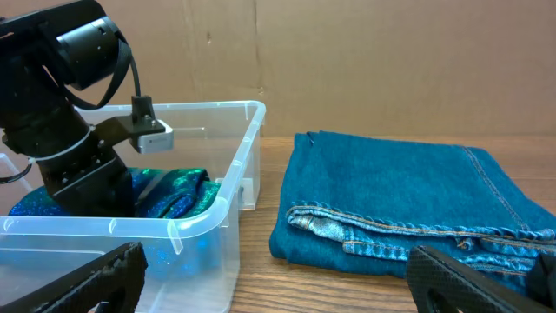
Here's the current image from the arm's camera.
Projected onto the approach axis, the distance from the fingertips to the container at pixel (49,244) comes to 8 centimeters.
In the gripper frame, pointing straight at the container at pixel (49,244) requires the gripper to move down.
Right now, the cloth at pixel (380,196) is 28 centimeters from the gripper tips.
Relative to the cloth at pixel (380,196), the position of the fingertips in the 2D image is lower.
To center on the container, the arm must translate left.
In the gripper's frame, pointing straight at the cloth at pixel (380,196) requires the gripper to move down.
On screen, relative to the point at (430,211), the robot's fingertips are lower.
